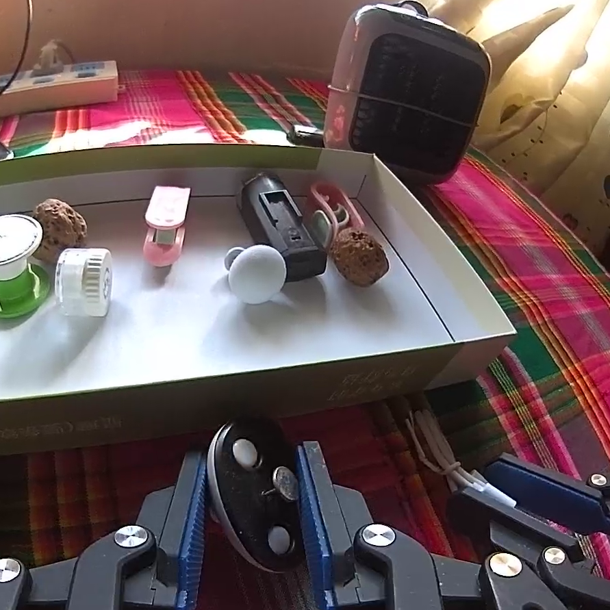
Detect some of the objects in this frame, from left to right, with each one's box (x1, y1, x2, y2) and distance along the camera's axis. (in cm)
- brown round nut: [32, 199, 87, 264], 16.2 cm
- white ribbed plastic cap: [55, 249, 112, 317], 14.6 cm
- pink nail clipper: [143, 186, 190, 267], 17.6 cm
- white round knob: [228, 244, 286, 305], 17.3 cm
- white round knob: [232, 439, 259, 470], 11.2 cm
- black plastic device: [238, 173, 327, 282], 19.4 cm
- black smartphone: [287, 125, 325, 148], 31.0 cm
- pink nail clipper: [307, 182, 364, 250], 21.3 cm
- black portable speaker: [324, 1, 490, 184], 23.7 cm
- brown round nut: [330, 229, 389, 287], 18.8 cm

